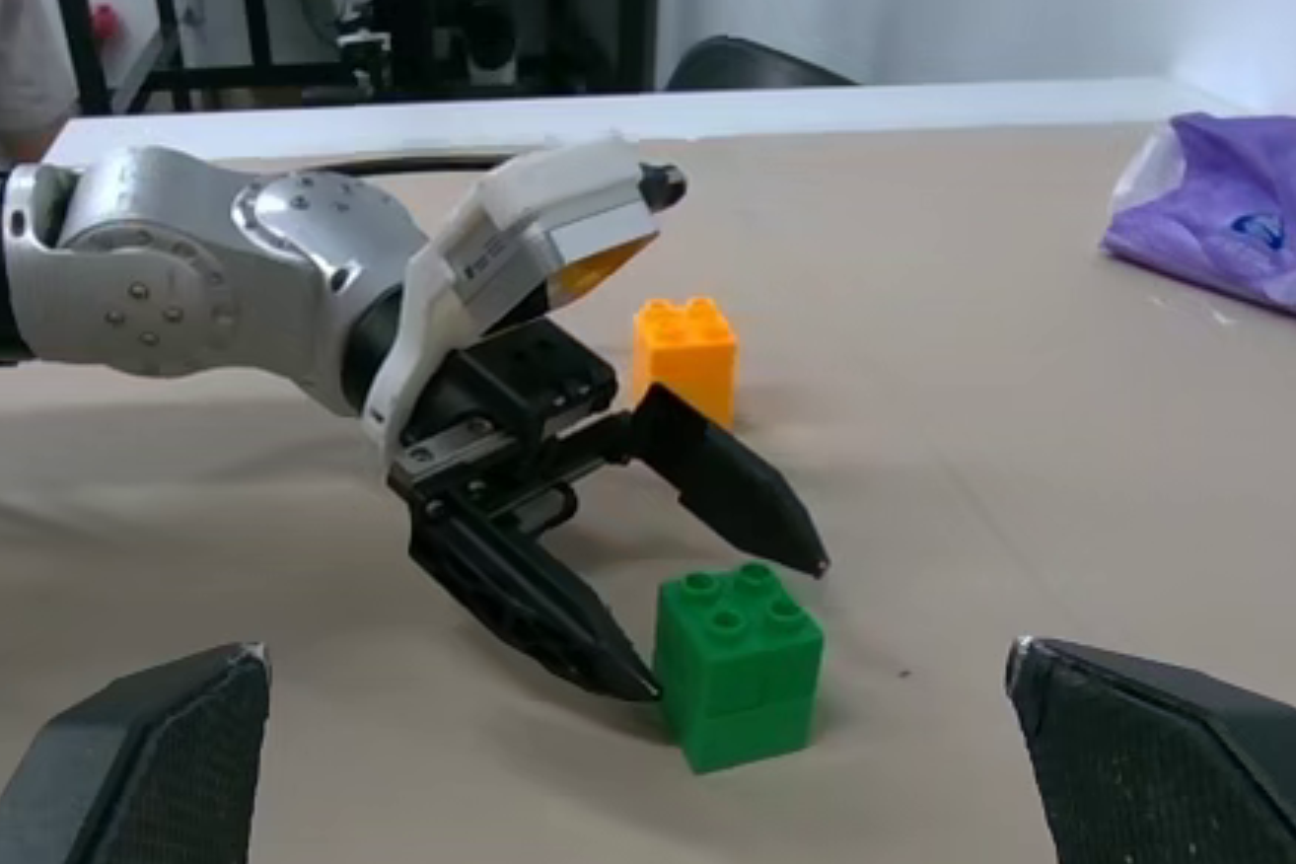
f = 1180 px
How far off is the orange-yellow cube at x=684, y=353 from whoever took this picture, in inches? around 15.6 inches
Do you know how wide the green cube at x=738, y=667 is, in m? around 0.042 meters
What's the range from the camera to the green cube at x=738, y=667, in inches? around 10.7 inches
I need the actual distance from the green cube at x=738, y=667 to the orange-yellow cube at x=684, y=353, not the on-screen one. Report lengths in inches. around 6.2 inches
